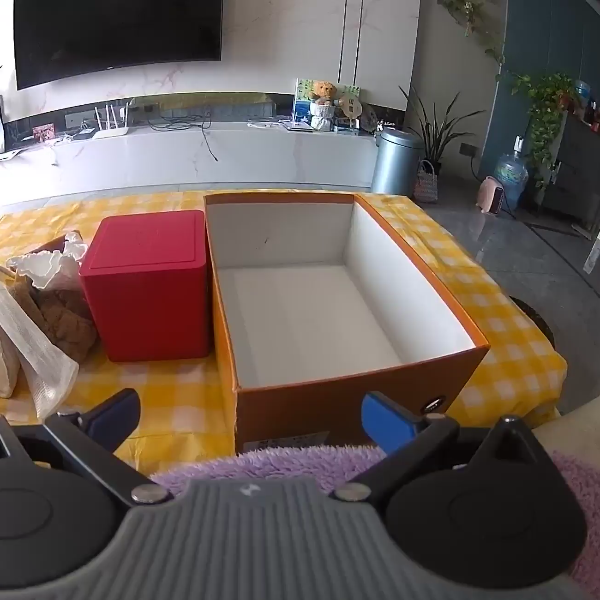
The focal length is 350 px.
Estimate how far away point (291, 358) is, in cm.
37.5
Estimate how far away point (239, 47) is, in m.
1.507
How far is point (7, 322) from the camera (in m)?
0.282
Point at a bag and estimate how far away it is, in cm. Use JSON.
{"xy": [425, 190], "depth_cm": 178.2}
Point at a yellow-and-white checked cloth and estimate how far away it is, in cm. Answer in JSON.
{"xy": [520, 378], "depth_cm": 35.4}
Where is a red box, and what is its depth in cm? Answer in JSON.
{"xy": [143, 269], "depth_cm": 28.9}
